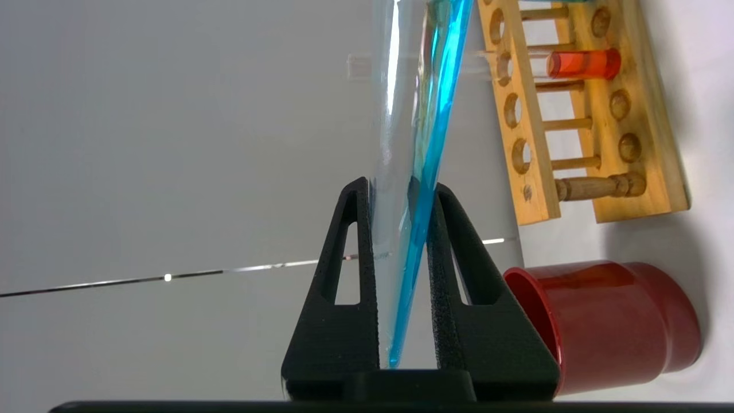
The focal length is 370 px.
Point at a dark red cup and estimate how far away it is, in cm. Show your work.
Location: (619, 320)
Edges: (595, 262), (614, 386)
Apparent span = √((614 - 595)² + (386 - 262)²) = 125 px
Real span ≈ 7.4 cm
Depth = focal length · real span / apparent span = 370 · 7.4 / 125 = 21.9 cm
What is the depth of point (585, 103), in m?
0.269
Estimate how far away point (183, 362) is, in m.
0.409
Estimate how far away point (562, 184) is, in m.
0.222
